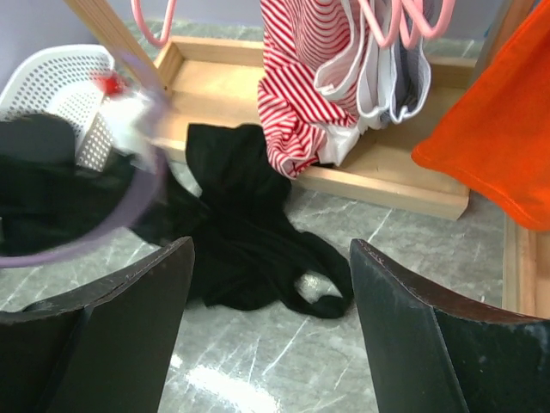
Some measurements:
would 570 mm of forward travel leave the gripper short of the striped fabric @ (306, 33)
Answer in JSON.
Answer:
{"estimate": false}
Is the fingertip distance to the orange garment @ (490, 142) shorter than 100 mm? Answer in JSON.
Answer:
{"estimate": false}
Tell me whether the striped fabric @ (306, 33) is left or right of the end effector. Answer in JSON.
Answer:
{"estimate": "right"}
